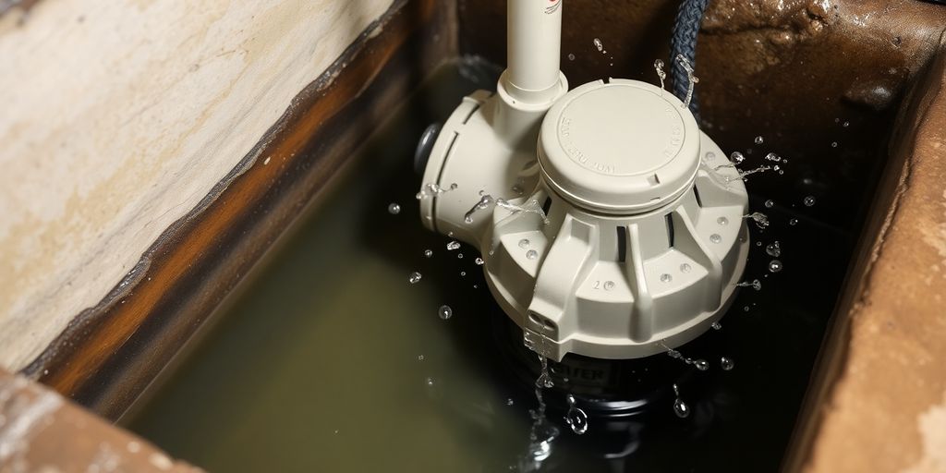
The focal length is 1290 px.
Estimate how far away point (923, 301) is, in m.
0.744
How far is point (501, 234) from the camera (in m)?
0.900
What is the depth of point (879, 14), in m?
0.937
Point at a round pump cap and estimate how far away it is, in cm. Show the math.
Pixel: (620, 148)
Edges: (540, 146), (699, 148)
Size in the image = √((699 - 540)² + (148 - 146)²) = 159 px
Physical size ≈ 10.5 cm
Distance = focal length · physical size / size in the image = 1290 · 10.5 / 159 = 85.2 cm
